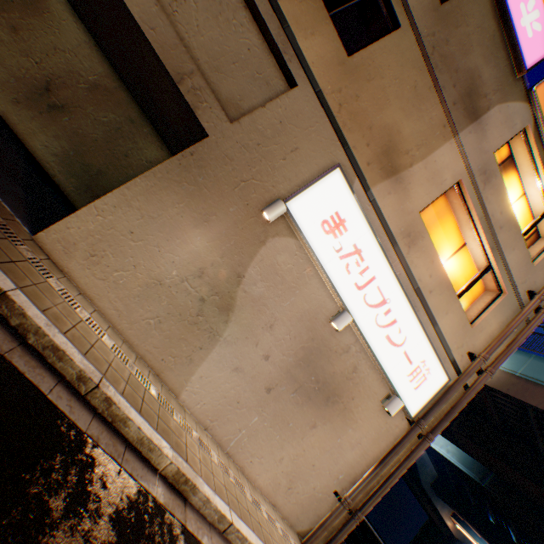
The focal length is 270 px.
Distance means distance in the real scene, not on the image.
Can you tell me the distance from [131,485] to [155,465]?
1.87 ft

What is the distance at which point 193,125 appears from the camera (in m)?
5.28

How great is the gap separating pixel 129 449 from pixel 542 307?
432 inches

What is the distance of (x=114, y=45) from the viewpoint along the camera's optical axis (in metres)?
6.46

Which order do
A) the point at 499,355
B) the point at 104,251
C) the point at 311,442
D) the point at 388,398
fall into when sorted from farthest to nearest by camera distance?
the point at 499,355 > the point at 388,398 > the point at 311,442 > the point at 104,251

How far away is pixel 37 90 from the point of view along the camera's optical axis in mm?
7586

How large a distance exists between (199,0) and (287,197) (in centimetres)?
387

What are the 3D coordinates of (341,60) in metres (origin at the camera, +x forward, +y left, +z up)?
(5.64, -1.44, 4.38)

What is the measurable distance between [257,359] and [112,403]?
285 cm

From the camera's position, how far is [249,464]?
570 centimetres

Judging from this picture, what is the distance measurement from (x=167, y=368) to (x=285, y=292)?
2.66m

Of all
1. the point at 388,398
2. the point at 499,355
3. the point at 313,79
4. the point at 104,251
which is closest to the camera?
the point at 104,251

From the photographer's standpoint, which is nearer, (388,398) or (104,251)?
(104,251)

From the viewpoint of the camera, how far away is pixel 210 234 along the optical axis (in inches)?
199

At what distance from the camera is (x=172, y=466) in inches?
138

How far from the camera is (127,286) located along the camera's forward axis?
469 centimetres

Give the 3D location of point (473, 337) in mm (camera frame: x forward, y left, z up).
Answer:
(7613, -5627, -1820)

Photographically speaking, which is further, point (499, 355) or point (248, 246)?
point (499, 355)

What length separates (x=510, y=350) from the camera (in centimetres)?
763

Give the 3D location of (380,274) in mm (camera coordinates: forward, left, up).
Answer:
(6117, -2437, -48)

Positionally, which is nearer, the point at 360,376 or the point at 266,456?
the point at 266,456

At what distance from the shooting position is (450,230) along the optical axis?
780cm

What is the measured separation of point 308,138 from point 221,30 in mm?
2538
